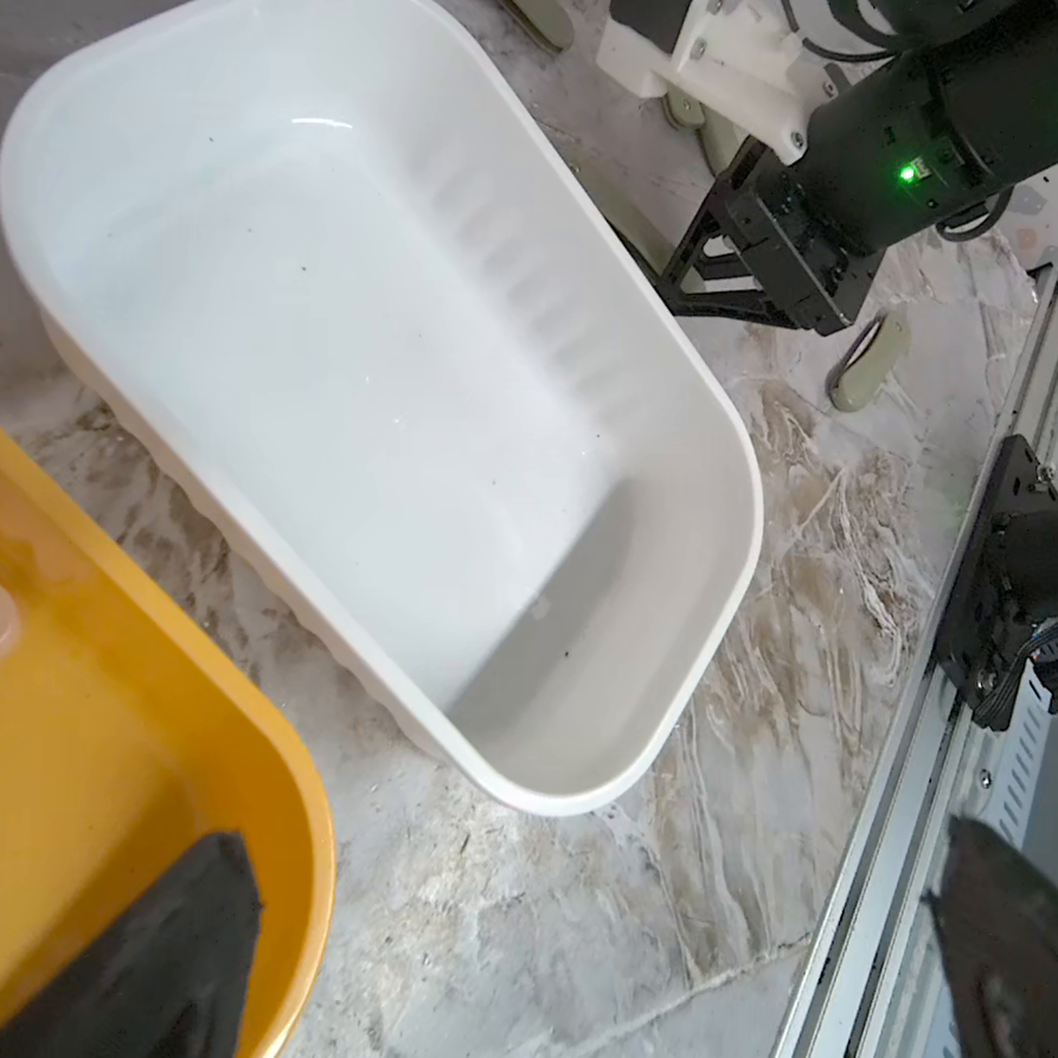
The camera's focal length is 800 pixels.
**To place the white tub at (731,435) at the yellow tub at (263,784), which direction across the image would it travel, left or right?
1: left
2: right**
1

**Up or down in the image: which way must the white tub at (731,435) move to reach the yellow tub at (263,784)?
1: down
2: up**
1

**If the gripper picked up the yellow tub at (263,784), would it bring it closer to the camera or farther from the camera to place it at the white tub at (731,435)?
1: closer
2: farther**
2

